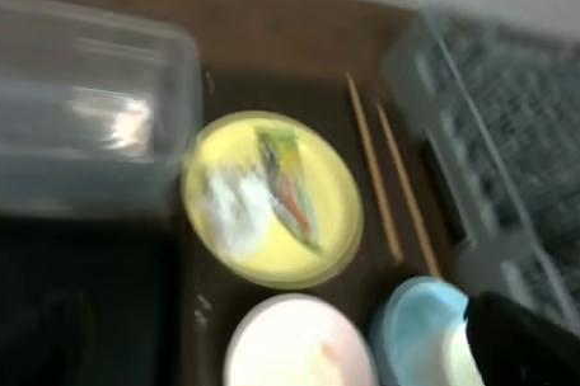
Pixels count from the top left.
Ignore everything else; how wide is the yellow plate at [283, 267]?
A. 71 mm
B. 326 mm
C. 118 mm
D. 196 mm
D
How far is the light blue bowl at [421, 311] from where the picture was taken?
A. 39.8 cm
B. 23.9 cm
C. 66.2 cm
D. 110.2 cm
A
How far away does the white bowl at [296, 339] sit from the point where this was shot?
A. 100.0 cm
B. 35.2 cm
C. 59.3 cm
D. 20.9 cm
B
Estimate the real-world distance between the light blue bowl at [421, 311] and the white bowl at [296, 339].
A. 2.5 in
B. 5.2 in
B
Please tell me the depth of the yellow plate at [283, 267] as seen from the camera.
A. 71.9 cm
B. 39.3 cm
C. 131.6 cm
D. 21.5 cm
B
